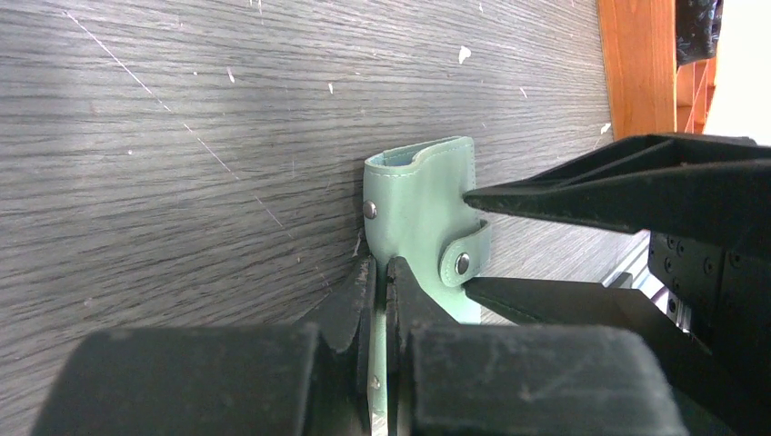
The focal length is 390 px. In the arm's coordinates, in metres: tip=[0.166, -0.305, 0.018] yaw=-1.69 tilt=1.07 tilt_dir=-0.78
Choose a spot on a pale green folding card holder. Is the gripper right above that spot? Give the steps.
Pale green folding card holder: at (424, 227)
Going straight down, the gripper lands at: (367, 265)
Gap right in the picture ≈ 0.015 m
Gap up in the picture ≈ 0.014 m
Picture right, in the arm's axes = (cos(yaw), sin(yaw)) = (cos(-1.69), sin(-1.69)) = (-0.119, -0.993)
Picture up, in the arm's axes = (-sin(yaw), cos(yaw)) = (0.993, -0.119)
Move = gap right · picture right + gap up · picture up = 0.015 · (-0.119, -0.993) + 0.014 · (0.993, -0.119) = (0.012, -0.017) m
Goal = tip + move = (0.166, -0.305) + (0.012, -0.017) = (0.178, -0.322) m
Length of the move = √(0.012² + (-0.017)²) = 0.021 m
Lined up (within 0.02 m)? 0.021 ≥ 0.02, so no
